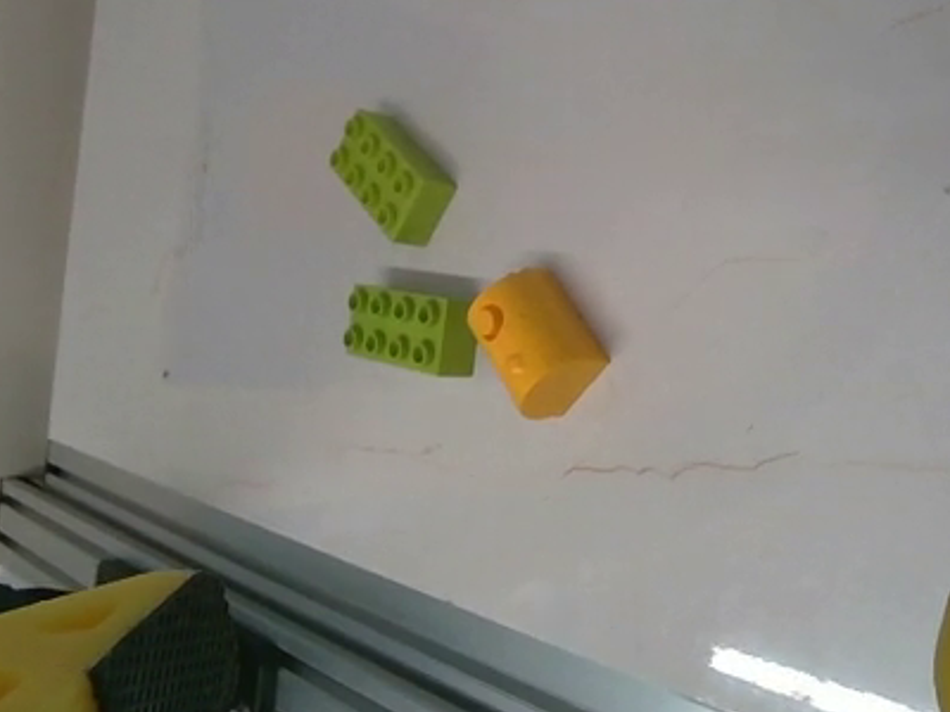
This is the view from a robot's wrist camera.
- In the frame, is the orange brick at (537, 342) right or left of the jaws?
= left
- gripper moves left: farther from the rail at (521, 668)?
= no
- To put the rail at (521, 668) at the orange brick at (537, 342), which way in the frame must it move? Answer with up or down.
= up
